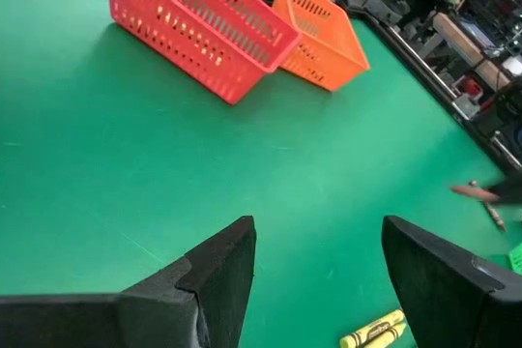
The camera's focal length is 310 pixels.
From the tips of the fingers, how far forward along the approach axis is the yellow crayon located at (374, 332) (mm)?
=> About 69 millimeters
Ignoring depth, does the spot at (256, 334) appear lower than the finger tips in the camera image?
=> Yes
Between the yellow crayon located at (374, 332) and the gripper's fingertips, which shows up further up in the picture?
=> The gripper's fingertips
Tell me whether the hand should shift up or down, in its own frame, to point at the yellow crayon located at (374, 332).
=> Down
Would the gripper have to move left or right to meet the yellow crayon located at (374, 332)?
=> Right
